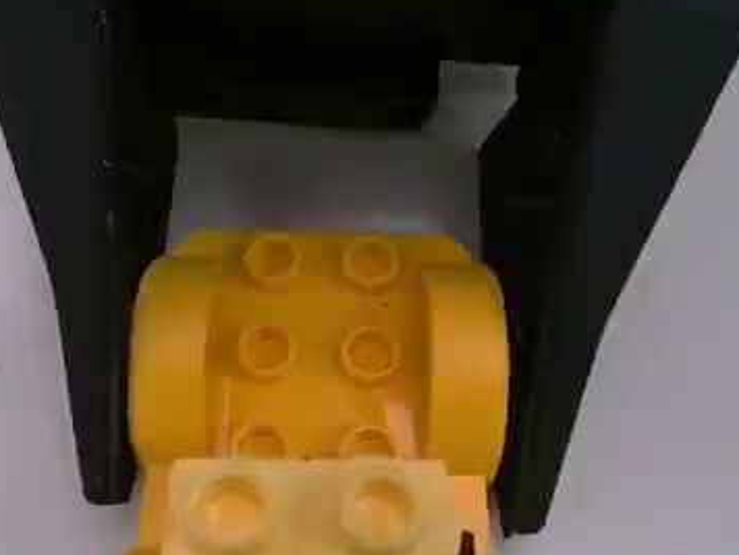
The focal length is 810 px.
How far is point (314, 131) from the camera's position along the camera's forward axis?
0.177 meters

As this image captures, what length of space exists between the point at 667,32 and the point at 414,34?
0.044m

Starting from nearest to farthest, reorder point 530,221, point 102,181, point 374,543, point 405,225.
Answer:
point 374,543 < point 102,181 < point 530,221 < point 405,225

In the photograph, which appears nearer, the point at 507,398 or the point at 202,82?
the point at 507,398

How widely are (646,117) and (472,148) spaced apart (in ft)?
0.228

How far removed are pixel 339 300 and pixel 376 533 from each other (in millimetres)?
47

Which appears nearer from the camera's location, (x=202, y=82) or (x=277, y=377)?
(x=277, y=377)

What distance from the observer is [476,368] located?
4.57 inches

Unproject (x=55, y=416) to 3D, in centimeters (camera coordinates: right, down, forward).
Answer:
(-5.7, 2.5, 14.3)

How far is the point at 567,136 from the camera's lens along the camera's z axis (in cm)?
11.6

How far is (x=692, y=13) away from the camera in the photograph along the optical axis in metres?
0.107

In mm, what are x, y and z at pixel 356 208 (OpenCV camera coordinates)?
(-3, -14, 169)

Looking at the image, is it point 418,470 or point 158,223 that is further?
point 158,223

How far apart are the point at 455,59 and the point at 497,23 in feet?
0.055

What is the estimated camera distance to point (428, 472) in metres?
0.092

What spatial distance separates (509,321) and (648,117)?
1.52 inches

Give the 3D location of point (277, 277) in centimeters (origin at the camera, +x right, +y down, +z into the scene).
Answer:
(-1.5, 0.0, 12.7)

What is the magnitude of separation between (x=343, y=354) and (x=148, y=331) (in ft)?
0.096

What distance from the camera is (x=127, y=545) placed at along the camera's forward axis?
0.133 meters

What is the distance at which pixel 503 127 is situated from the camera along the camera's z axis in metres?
0.156

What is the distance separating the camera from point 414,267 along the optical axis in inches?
5.13

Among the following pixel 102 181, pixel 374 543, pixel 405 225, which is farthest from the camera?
pixel 405 225

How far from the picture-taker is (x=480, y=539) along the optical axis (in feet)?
0.369
